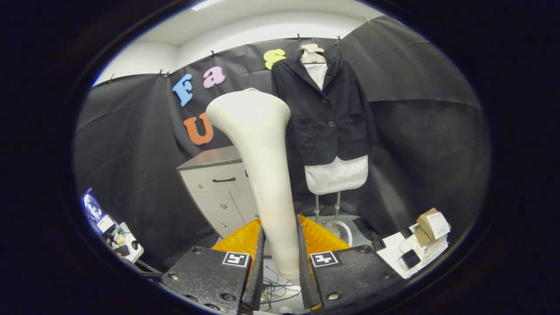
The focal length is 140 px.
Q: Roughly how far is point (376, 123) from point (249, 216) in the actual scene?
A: ~103.5 centimetres
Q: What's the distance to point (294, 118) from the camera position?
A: ~58.5 centimetres
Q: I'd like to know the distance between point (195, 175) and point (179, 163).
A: ~70.0 centimetres
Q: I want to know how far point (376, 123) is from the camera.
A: ~79.1 centimetres
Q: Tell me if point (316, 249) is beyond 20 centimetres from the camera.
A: No
